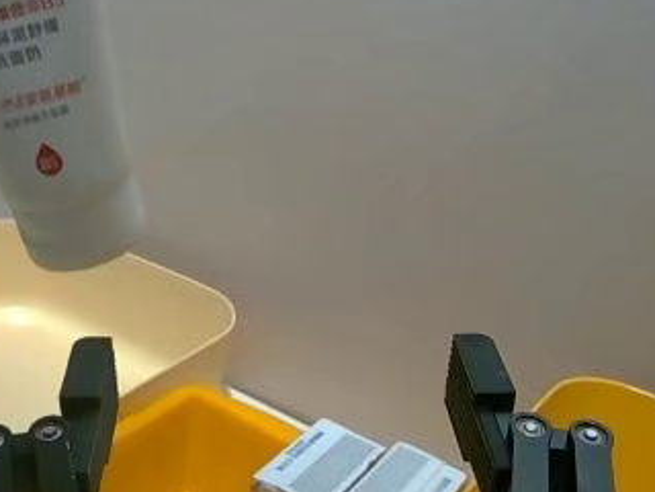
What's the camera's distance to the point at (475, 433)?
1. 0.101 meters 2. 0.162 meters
2
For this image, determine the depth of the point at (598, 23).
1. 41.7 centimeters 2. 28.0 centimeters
1
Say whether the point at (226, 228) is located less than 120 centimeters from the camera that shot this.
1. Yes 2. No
1
